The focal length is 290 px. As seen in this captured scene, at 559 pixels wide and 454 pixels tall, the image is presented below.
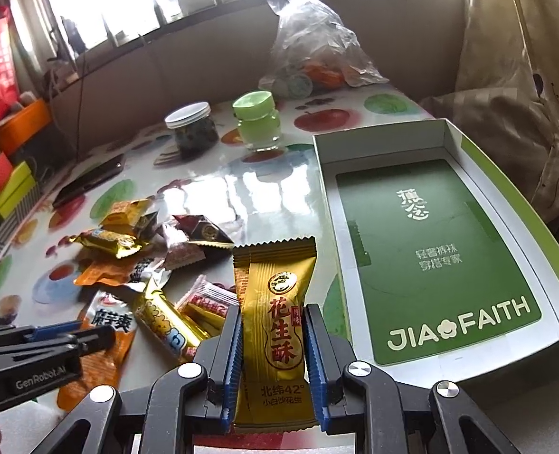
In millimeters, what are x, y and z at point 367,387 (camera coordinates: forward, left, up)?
(67, -24, -42)

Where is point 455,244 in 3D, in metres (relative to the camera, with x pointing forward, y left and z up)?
(0.185, -0.128, -0.011)

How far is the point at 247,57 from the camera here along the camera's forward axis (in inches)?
21.99

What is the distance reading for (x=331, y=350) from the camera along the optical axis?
86 millimetres

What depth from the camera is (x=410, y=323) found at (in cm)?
15.4

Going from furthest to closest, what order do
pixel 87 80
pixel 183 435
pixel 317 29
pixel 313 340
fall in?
pixel 87 80, pixel 317 29, pixel 313 340, pixel 183 435

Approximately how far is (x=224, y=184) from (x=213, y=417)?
0.279m

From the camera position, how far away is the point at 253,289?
0.373 ft

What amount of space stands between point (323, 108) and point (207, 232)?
0.310 meters

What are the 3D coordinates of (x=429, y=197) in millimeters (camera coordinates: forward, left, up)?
(226, -128, 26)

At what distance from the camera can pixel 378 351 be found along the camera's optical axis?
0.147 metres

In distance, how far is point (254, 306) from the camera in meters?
0.108

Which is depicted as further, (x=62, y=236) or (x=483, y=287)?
(x=62, y=236)

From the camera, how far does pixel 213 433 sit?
0.202 feet

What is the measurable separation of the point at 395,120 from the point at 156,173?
1.119 ft

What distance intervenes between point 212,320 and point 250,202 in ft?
0.449

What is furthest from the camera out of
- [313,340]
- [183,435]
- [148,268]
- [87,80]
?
[87,80]

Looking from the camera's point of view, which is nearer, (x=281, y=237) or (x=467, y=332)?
(x=467, y=332)

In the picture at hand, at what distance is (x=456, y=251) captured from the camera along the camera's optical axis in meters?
0.180

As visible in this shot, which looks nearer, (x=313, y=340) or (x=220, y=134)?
(x=313, y=340)

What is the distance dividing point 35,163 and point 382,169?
0.786 m

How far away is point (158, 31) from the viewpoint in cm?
51.7

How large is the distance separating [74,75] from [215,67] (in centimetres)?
39.7
